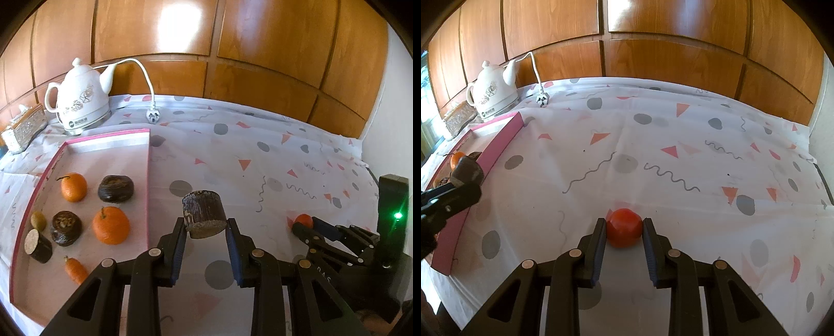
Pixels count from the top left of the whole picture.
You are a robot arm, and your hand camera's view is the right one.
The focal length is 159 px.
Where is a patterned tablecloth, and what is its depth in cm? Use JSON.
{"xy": [653, 145], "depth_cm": 21.0}
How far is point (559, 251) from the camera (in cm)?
11.3
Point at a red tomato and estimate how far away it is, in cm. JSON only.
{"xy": [624, 227], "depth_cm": 11.0}
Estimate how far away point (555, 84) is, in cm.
37.1
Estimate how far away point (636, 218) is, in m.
0.116
